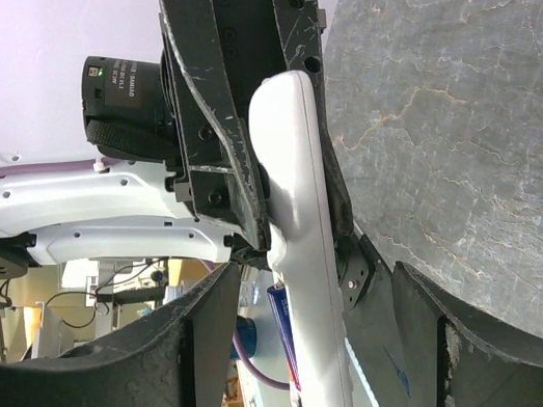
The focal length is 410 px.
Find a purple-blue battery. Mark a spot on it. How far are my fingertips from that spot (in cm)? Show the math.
Where the fingertips would meet: at (313, 269), depth ≈ 14.9 cm
Purple-blue battery: at (276, 292), depth ≈ 14.9 cm
Forward = object depth − fingertip depth = 14.9 − 14.9 = 0.0 cm
Right of the fingertips ≈ -1.4 cm
Down from the fingertips ≈ 0.8 cm
Total distance = √(forward² + right² + down²) = √(0.0² + (-1.4)² + 0.8²) = 1.6 cm
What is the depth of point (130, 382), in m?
0.061
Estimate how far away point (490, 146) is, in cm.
31.6
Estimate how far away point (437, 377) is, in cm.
9.1
